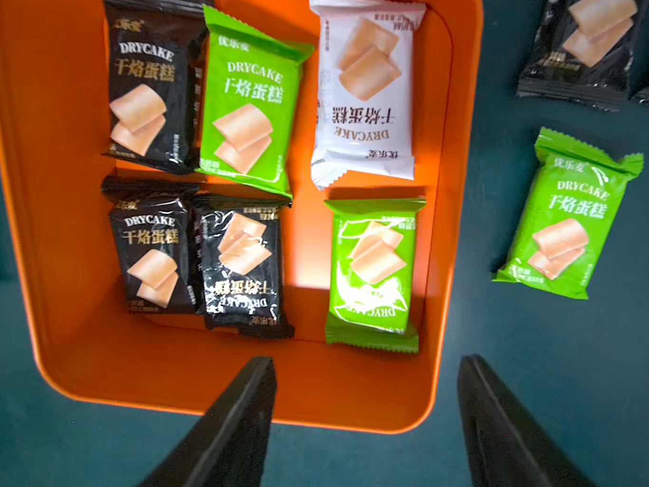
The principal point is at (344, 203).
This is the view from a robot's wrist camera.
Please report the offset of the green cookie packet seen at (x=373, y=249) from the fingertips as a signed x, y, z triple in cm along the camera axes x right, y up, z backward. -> [0.5, 2.6, -7.8]
